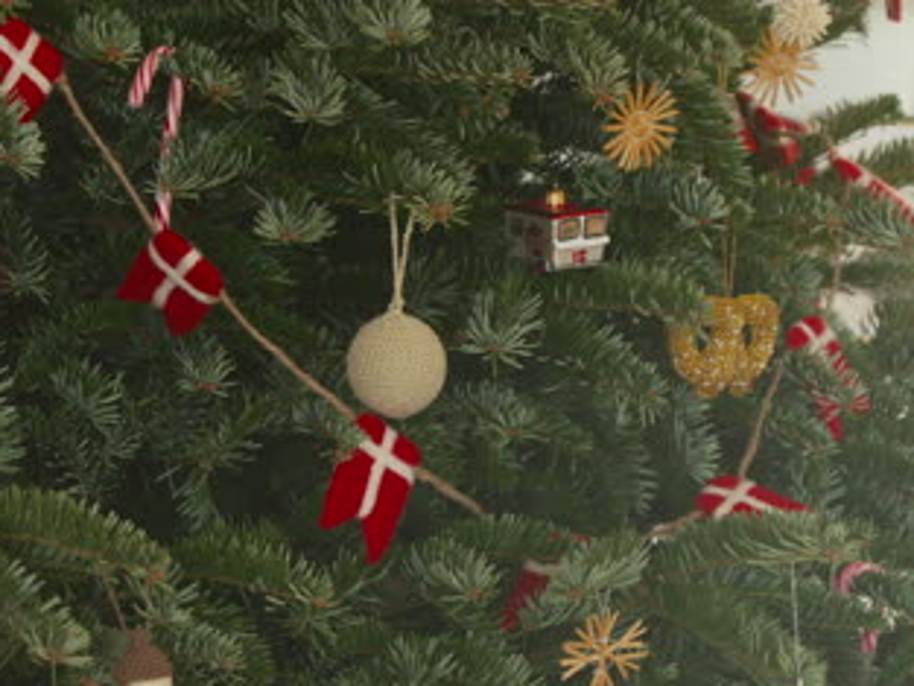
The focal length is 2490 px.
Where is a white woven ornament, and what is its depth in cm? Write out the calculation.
Pixel: (398, 348)
Edges: (392, 202), (395, 418)
Apparent size = sqrt((395 - 392)^2 + (418 - 202)^2) = 216 px
True size: about 14.0 cm
Distance from the camera = focal length * true size / apparent size = 2490 * 14.0 / 216 = 161.4 cm
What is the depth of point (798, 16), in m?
1.909
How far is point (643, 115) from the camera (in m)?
1.704
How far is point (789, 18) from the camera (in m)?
1.915
